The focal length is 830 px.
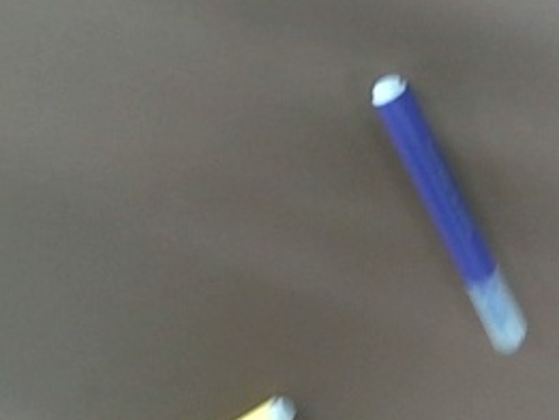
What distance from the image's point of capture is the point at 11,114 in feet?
1.240

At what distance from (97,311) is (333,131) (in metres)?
0.148

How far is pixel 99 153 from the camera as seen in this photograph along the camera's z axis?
0.378 m

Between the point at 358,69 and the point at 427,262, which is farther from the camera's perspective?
the point at 427,262

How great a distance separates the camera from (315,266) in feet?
1.245

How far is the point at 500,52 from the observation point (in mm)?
323

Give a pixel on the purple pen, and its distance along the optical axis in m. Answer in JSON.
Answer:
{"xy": [446, 211], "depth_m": 0.350}

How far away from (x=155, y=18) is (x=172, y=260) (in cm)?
11.2

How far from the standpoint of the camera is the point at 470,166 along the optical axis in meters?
0.345

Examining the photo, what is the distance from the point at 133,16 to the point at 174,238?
10.2 cm

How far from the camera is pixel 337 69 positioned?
0.339m

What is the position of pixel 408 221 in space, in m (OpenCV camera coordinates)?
(0.057, 0.005, 0.361)

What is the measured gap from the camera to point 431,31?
0.325 meters

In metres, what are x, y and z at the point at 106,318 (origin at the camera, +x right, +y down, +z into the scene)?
(-0.081, 0.051, 0.413)

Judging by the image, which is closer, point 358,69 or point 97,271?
point 358,69

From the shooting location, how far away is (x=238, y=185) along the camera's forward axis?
37.1 cm

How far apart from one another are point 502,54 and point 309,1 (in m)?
0.080

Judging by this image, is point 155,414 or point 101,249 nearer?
point 101,249
